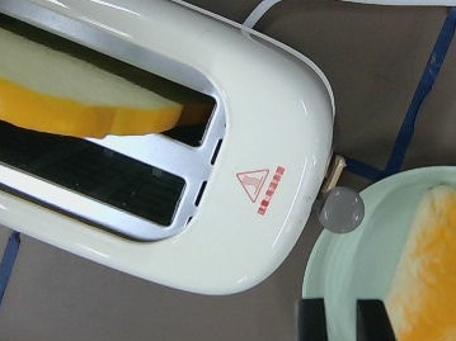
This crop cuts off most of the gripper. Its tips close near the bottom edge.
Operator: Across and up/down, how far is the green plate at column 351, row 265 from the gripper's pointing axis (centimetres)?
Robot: 2.8cm right / 7.7cm down
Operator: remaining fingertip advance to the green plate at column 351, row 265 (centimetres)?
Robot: 26.8cm
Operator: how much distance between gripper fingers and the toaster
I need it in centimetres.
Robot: 13.4cm
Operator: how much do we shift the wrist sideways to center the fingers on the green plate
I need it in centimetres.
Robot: 2.8cm right
